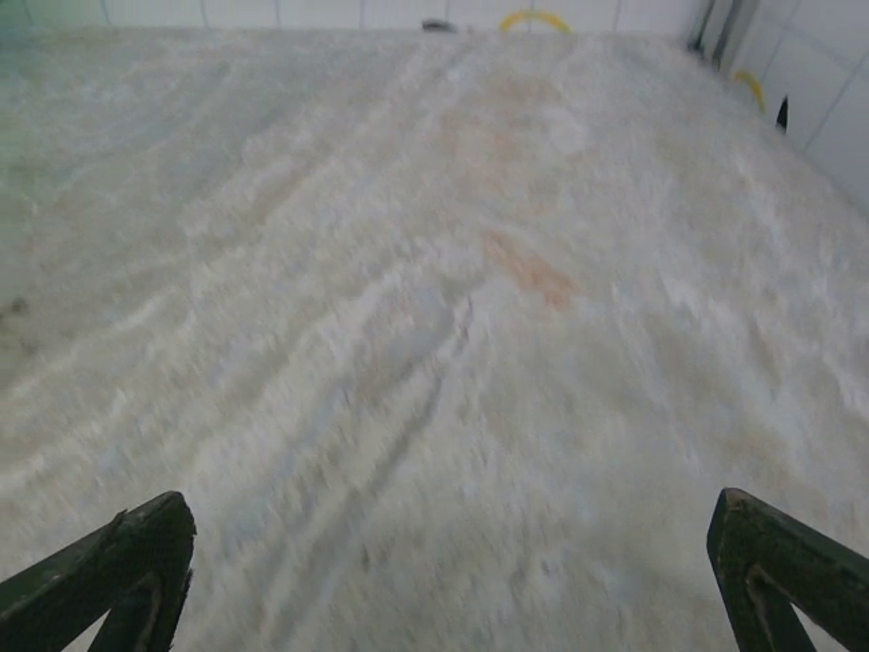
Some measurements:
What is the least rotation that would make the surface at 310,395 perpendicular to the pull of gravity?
0°
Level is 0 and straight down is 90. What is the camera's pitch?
46°
